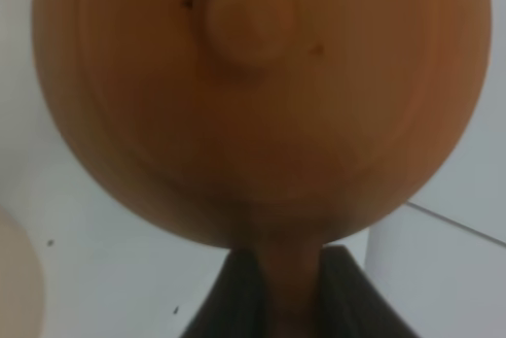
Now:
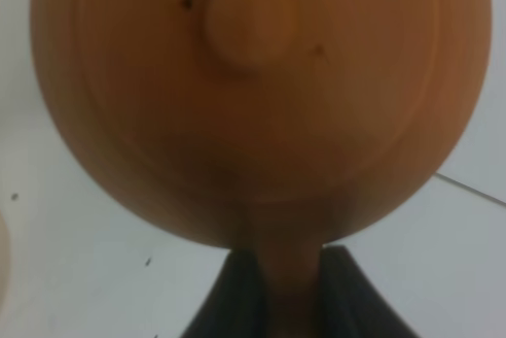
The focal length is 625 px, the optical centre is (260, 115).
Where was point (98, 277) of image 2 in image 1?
[126, 323]
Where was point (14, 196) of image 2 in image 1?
[50, 242]
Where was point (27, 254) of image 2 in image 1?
[60, 297]
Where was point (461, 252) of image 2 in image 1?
[492, 309]
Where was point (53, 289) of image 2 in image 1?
[84, 332]
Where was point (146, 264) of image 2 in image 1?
[173, 313]
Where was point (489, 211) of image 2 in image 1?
out of view
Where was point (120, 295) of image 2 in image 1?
out of view
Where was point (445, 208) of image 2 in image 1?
[474, 263]
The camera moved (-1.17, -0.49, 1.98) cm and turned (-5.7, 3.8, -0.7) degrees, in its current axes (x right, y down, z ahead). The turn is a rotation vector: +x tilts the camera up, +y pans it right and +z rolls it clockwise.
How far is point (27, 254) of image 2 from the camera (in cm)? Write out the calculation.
In image 1: (60, 297)
Lens distortion: small
Corrected for the turn = (60, 297) rotated by (5.7, -3.8, 0.7) degrees = (17, 232)
Shift in y = 232 - 254 = -22 px
Pixels from centre = 232 - 115 = 117 px
Depth = (focal length * move down - pixels from centre * move ahead) / shift = (625 * (-0.49) - 117 * 1.98) / (-22) = (-306.25 - 231.66) / (-22) = -537.91 / (-22) = 24.5 cm
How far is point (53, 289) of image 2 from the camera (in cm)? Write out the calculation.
In image 1: (84, 332)
Lens distortion: small
Corrected for the turn = (84, 332) rotated by (5.7, -3.8, 0.7) degrees = (42, 266)
Shift in y = 266 - 289 = -23 px
Pixels from centre = 266 - 115 = 151 px
Depth = (focal length * move down - pixels from centre * move ahead) / shift = (625 * (-0.49) - 151 * 1.98) / (-23) = (-306.25 - 298.98) / (-23) = -605.23 / (-23) = 26.3 cm
